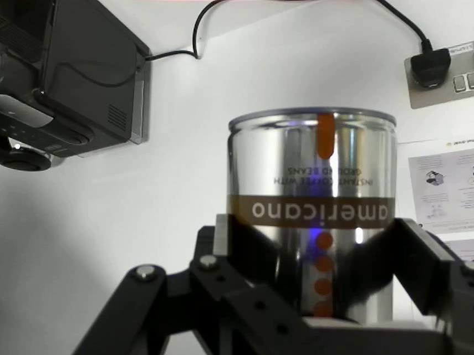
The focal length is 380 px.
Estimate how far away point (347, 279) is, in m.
0.14
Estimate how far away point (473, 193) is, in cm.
50.1
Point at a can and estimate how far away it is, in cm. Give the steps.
Location: (310, 154)
Edge pixels: (228, 213), (393, 216)
Span in the image = √((393 - 228)² + (216 - 213)²) = 165 px
True span ≈ 6.6 cm
Depth = focal length × true span / span in the image = 380 × 6.6 / 165 = 15.2 cm
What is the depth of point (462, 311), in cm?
9.3
